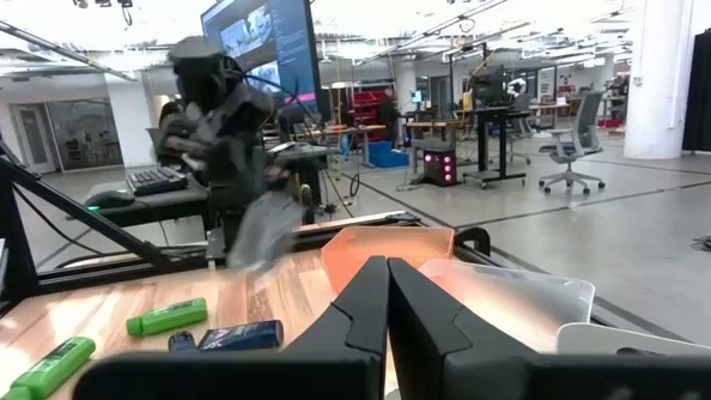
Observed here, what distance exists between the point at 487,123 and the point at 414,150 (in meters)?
1.10

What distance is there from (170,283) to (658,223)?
13.238ft

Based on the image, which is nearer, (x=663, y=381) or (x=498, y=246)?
(x=663, y=381)

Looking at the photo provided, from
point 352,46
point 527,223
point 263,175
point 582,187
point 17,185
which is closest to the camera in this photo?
point 263,175

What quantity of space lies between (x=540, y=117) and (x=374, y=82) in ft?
9.28

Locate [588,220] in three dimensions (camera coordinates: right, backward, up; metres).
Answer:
(2.162, -3.625, -0.195)

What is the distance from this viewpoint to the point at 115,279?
0.69 meters

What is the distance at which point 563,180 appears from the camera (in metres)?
5.18

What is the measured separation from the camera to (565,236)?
329.7 cm

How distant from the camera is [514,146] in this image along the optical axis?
6.47 meters

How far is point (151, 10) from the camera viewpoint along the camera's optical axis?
4868 millimetres

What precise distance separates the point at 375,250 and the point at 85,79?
18.860 ft

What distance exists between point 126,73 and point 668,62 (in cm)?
730.1

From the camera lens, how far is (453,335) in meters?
0.06

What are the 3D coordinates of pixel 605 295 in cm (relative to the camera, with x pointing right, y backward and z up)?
(147.4, -229.5, -56.2)

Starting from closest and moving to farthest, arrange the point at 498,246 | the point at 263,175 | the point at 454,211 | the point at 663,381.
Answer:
the point at 663,381
the point at 263,175
the point at 498,246
the point at 454,211

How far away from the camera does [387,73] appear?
601.4 centimetres

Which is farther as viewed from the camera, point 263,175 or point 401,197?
point 401,197

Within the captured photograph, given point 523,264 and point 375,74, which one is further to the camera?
point 375,74

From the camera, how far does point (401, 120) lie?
6054 mm

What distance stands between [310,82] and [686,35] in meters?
6.67

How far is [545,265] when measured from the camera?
109.24 inches

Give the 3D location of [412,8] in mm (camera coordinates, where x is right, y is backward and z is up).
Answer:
(835, -5757, 2800)
